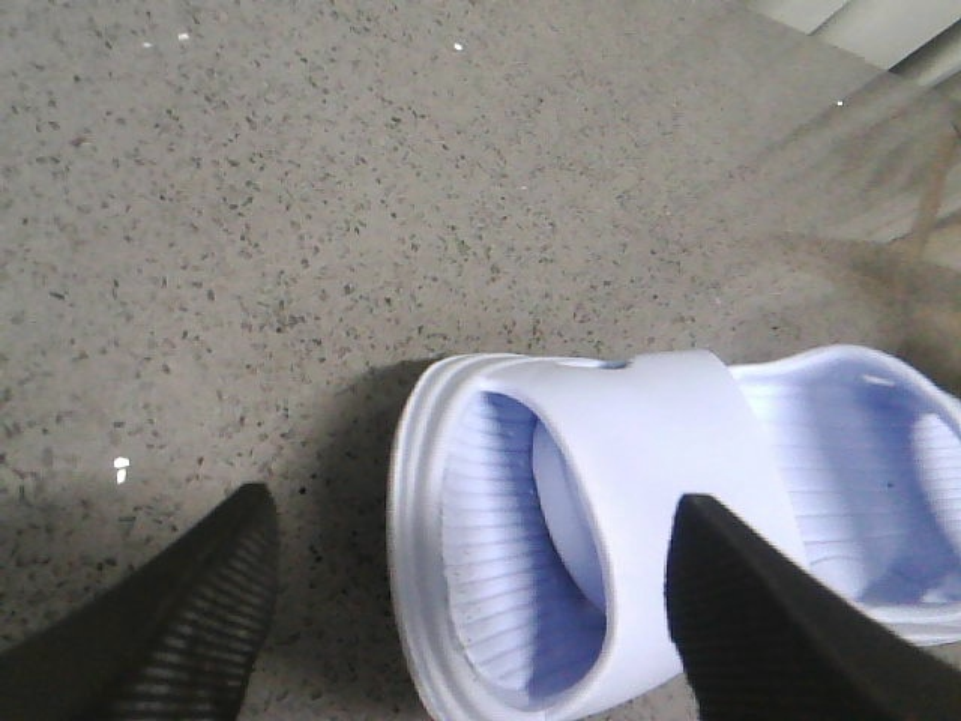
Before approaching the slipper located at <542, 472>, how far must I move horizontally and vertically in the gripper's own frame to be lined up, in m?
0.017 m right, then 0.029 m down
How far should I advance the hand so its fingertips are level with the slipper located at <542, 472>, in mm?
68 mm
